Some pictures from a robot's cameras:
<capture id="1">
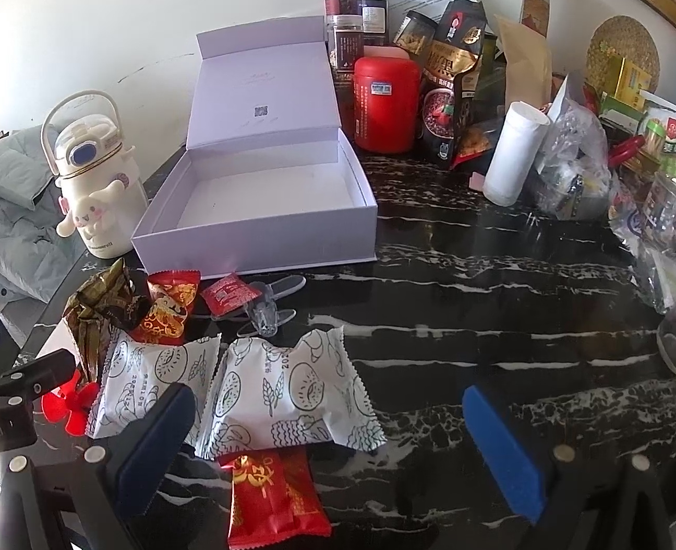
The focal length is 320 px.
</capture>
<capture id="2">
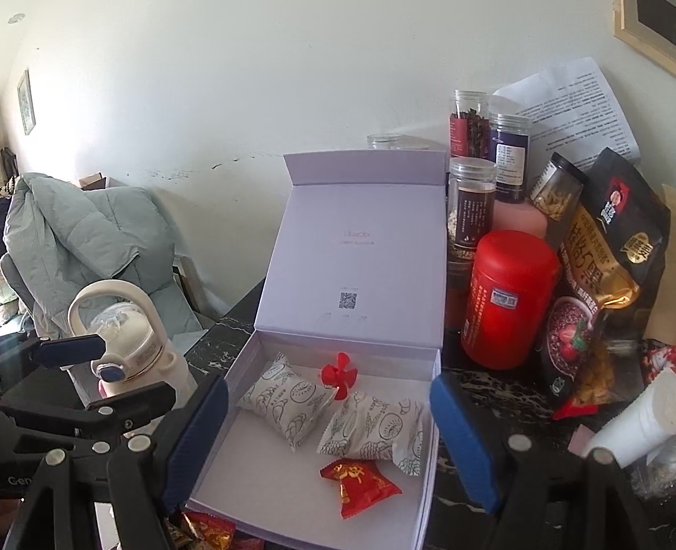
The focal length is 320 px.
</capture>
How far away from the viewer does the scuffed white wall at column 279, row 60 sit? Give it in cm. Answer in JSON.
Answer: {"value_cm": 50.0}
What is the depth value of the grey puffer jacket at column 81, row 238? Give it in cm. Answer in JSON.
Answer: {"value_cm": 61.8}
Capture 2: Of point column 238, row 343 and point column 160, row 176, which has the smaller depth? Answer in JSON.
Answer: {"value": "point column 238, row 343"}
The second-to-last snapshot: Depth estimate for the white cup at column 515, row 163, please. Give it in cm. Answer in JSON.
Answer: {"value_cm": 33.4}
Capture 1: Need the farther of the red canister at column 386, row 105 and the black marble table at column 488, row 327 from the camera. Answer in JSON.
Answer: {"value": "red canister"}
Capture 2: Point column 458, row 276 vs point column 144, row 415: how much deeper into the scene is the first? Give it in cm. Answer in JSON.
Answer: {"value_cm": 26.5}
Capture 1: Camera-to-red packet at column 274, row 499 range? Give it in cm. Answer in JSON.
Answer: {"value_cm": 12.9}
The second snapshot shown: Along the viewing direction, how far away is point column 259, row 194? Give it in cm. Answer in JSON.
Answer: {"value_cm": 68.7}
